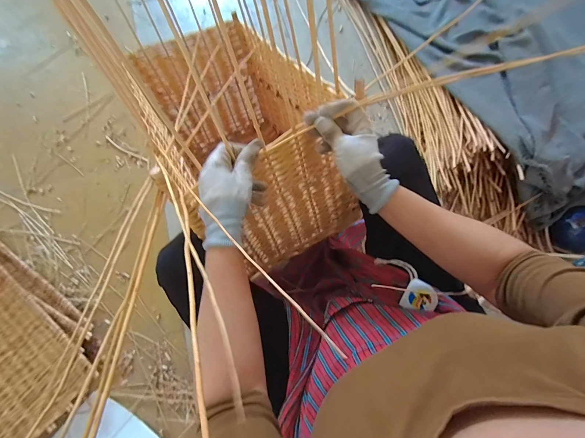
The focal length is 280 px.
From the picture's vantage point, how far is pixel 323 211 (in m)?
0.611

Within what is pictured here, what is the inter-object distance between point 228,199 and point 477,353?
311 mm

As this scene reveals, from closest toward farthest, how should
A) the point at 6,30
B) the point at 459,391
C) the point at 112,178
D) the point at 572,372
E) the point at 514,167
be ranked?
the point at 572,372 < the point at 459,391 < the point at 514,167 < the point at 112,178 < the point at 6,30

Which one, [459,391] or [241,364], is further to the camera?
[241,364]

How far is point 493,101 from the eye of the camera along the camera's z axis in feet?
2.787

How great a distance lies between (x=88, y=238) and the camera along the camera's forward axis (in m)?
0.910

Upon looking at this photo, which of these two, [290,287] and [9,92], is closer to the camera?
[290,287]

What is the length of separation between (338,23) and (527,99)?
2.383ft

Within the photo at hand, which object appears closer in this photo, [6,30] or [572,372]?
[572,372]

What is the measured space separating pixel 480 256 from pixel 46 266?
115.1 cm

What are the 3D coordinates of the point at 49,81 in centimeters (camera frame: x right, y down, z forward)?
(-91.2, -51.5, 104.0)

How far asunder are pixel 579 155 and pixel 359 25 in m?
0.857

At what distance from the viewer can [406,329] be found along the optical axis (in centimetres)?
39.9

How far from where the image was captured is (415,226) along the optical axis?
402mm

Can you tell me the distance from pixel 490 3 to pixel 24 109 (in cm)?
167.1

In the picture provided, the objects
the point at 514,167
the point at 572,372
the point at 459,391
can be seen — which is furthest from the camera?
the point at 514,167

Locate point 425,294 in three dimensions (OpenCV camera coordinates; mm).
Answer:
(221, 125, 461)

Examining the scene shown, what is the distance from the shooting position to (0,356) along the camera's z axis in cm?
77.4

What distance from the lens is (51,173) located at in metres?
0.943

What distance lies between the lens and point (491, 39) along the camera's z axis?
0.894 meters

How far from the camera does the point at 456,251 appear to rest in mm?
386

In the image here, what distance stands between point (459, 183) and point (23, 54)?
64.90 inches

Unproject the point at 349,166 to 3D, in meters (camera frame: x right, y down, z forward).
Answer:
(0.079, -0.073, 0.385)
